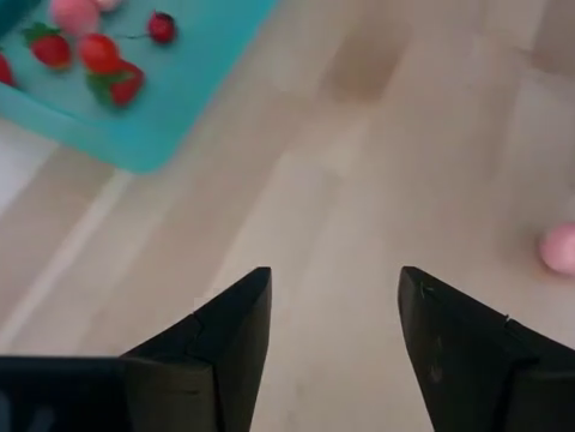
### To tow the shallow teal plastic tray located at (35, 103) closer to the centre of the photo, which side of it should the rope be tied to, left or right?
right

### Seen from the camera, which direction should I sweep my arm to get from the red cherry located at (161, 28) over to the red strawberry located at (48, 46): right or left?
left

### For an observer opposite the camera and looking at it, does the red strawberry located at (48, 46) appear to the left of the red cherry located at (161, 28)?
no

